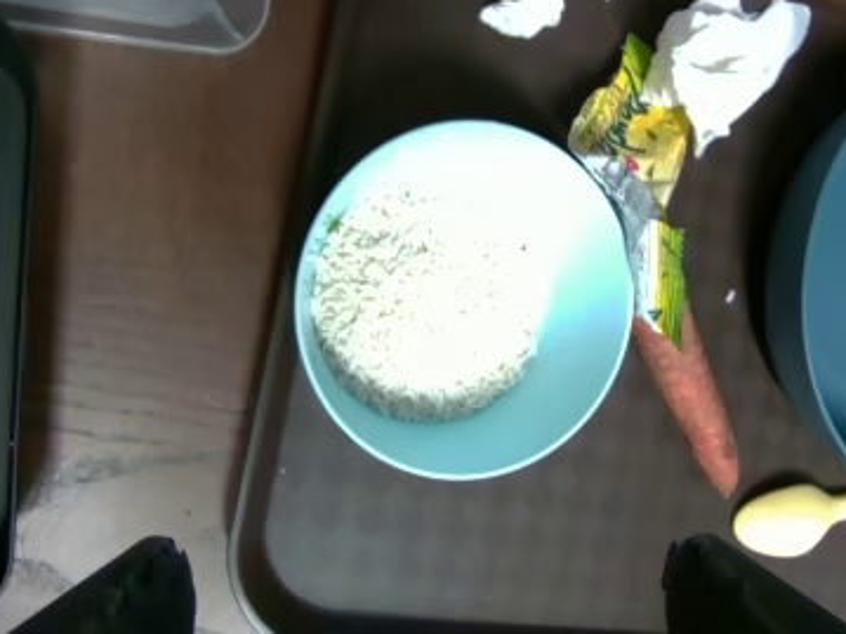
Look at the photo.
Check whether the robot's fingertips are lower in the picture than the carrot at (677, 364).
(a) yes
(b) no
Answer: (a) yes
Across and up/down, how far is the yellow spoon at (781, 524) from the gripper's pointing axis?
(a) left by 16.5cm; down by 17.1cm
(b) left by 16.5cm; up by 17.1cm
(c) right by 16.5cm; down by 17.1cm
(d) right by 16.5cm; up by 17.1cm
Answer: (c) right by 16.5cm; down by 17.1cm
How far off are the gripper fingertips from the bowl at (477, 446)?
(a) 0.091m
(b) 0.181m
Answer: (b) 0.181m
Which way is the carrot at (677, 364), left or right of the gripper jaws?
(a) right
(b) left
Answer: (a) right
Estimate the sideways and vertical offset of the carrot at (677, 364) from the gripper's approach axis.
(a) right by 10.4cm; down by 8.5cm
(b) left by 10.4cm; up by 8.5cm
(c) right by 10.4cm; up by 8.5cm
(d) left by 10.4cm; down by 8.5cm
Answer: (a) right by 10.4cm; down by 8.5cm
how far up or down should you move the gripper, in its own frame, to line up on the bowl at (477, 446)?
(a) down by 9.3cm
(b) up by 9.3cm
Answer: (a) down by 9.3cm
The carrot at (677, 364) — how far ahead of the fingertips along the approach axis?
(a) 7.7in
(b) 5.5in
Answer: (a) 7.7in
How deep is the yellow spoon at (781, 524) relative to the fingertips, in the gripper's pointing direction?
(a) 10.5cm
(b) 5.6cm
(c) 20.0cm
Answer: (c) 20.0cm
